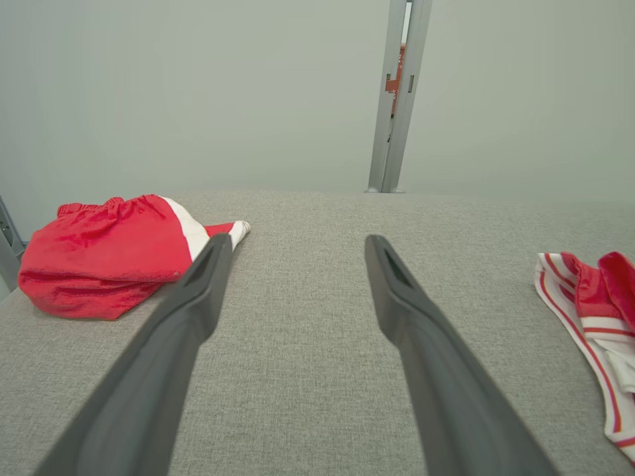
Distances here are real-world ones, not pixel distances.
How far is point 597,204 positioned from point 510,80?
1.164ft

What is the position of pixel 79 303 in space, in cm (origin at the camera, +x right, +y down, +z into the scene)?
(-19.2, 5.3, 24.4)

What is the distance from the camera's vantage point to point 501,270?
32.0 centimetres

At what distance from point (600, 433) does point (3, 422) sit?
36.9cm

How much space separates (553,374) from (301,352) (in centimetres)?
17.3

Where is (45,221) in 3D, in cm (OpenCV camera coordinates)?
(-72.7, -4.2, 79.1)

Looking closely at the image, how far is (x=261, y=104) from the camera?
690 mm

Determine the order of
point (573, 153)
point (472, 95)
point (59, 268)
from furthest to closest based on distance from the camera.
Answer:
point (573, 153) → point (472, 95) → point (59, 268)

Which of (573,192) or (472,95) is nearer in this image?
(472,95)

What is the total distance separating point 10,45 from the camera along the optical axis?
0.576m

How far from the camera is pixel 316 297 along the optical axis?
279 millimetres

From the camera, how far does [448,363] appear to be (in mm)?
67

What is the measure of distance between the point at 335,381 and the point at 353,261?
0.420 ft

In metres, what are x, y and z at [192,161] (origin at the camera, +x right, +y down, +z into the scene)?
(-0.297, -0.183, 0.745)

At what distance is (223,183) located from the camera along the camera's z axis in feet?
2.563

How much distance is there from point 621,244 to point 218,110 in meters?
0.700

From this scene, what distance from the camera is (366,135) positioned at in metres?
0.745

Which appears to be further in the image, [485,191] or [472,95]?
[485,191]

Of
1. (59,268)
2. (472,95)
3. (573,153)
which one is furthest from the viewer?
(573,153)

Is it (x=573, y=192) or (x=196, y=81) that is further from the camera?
(x=573, y=192)

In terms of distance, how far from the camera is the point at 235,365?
0.735 ft

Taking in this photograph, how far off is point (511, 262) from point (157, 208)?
0.375 meters

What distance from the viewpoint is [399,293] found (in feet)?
0.277
